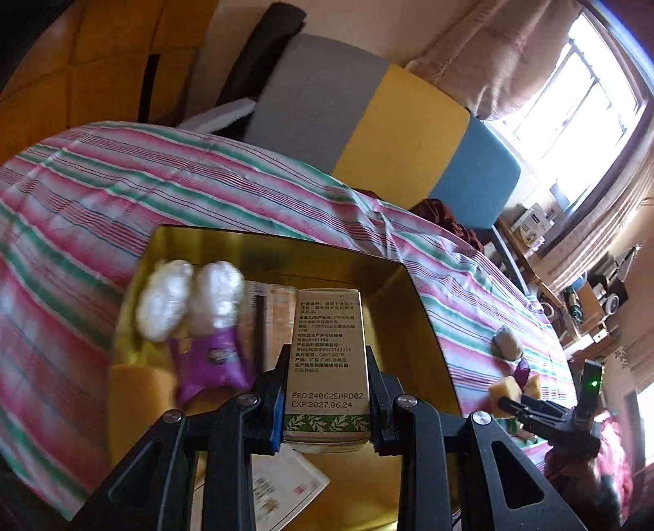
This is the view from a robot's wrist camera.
Could you estimate how far the spot at pixel (155, 221) is from the camera? In centimetres, please.
24.8 cm.
Give me the depth of the spot at pixel (375, 134). In centimetres, please.
78.0 cm.
Looking at this photo, is the spot at pixel (142, 381) or the spot at pixel (128, 299) farther from where the picture was taken?
The spot at pixel (128, 299).
How far is the spot at pixel (155, 221) to the spot at pixel (142, 381)? In centimetres, please.
21.5 cm.
